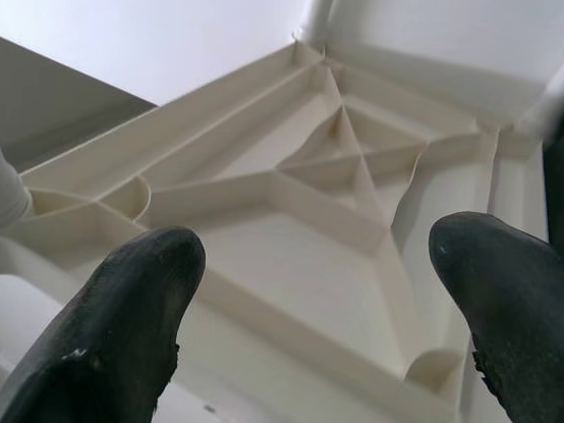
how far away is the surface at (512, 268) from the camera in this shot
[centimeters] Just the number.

7.3

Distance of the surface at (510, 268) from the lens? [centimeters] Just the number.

7.3

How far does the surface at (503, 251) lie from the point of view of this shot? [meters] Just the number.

0.078

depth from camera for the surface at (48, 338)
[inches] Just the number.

2.4

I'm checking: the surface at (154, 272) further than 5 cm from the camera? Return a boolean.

true

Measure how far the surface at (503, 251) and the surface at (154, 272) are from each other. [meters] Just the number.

0.066

